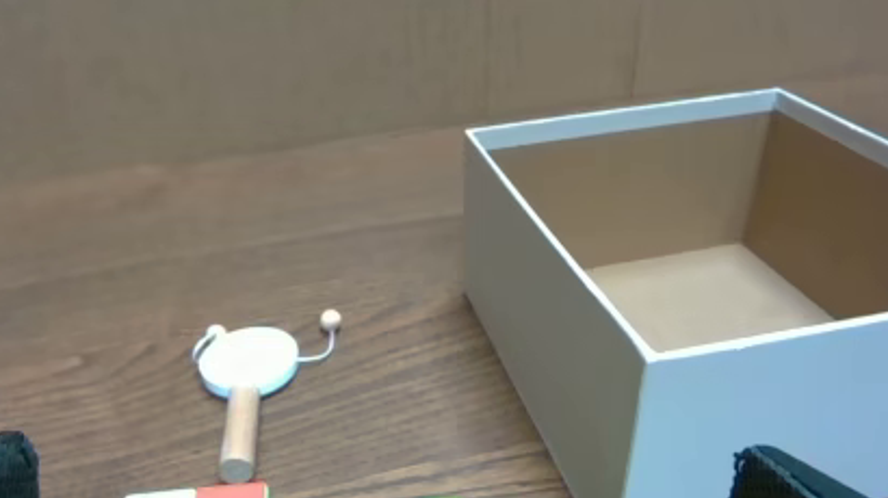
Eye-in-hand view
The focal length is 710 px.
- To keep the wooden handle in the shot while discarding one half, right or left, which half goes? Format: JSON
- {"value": "right"}
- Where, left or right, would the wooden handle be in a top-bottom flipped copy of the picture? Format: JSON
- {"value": "left"}
